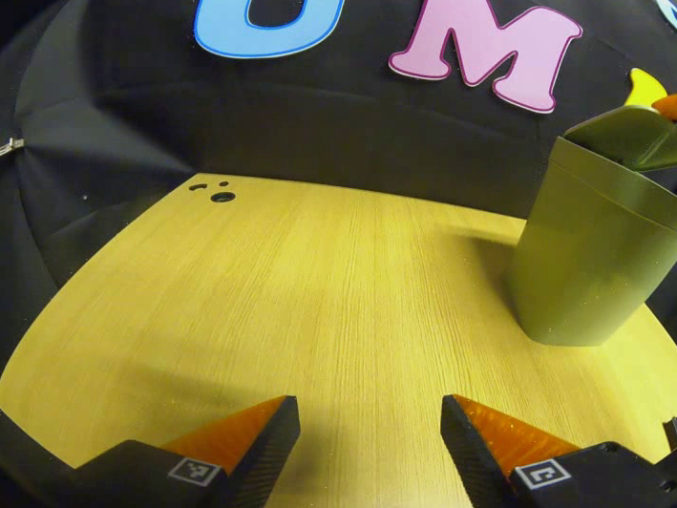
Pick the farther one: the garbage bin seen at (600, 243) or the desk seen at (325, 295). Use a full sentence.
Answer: Of the pair the garbage bin seen at (600, 243) and the desk seen at (325, 295), the one farther out is the desk.
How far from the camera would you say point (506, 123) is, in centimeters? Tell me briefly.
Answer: The depth of point (506, 123) is 49.5 centimeters.
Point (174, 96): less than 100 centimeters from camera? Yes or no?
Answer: Yes
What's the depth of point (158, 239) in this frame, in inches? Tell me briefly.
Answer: Point (158, 239) sits 17.9 inches from the camera.
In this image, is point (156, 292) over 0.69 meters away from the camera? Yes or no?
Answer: No
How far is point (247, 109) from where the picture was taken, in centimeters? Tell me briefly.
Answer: Point (247, 109) has a depth from the camera of 55.0 centimeters.
